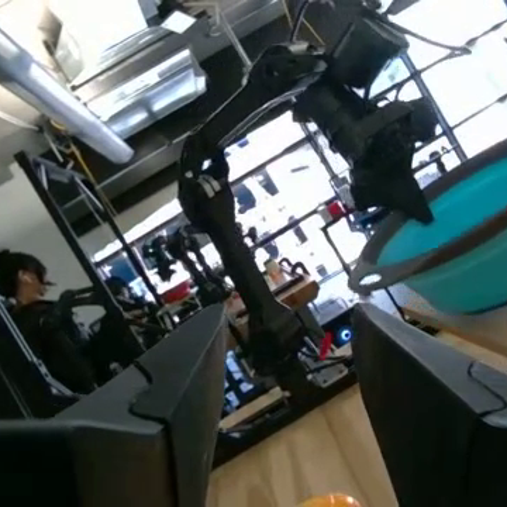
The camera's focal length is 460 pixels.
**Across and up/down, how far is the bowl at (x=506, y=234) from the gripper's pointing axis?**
right by 6.4 inches, then down by 1.8 inches

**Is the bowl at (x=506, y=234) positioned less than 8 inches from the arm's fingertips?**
no

